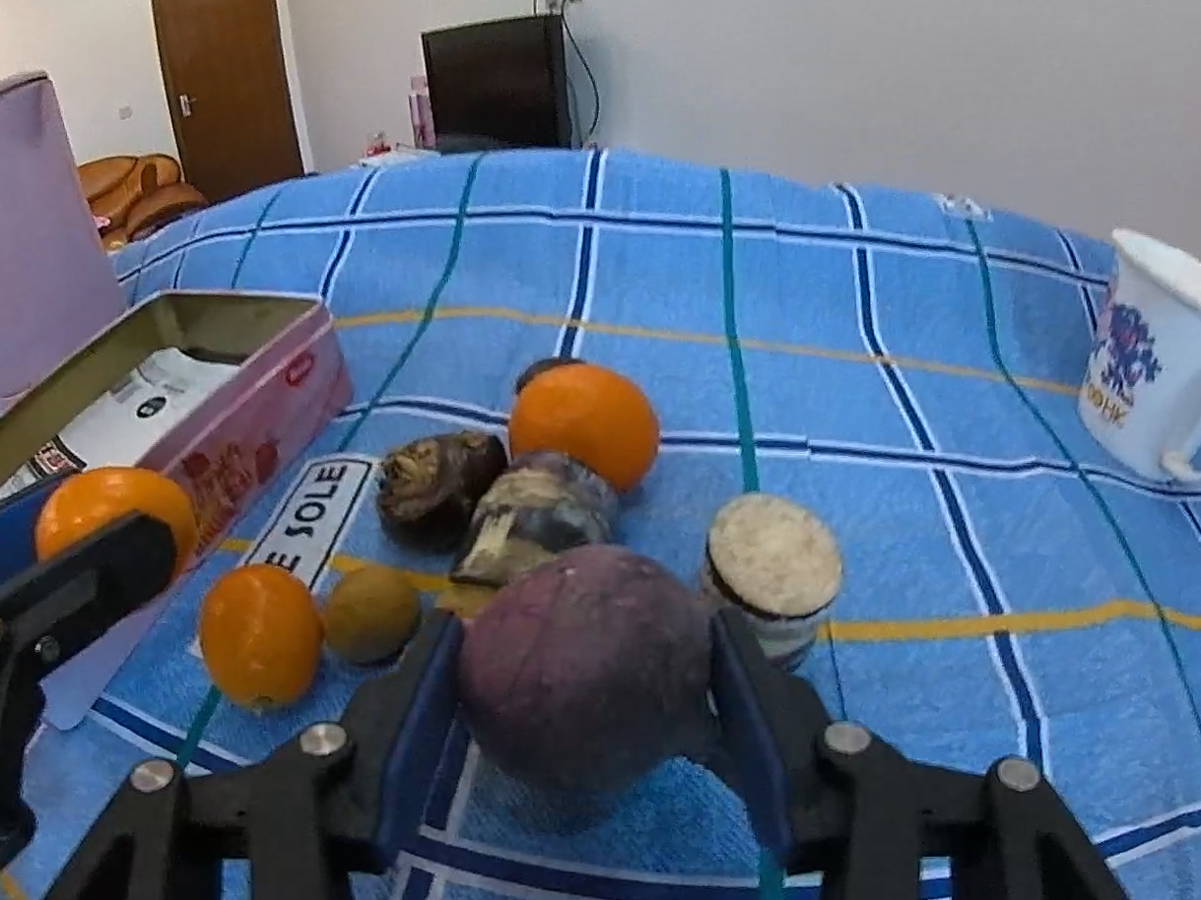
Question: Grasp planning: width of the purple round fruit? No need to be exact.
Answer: 44 mm

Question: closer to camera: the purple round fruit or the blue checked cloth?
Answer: the purple round fruit

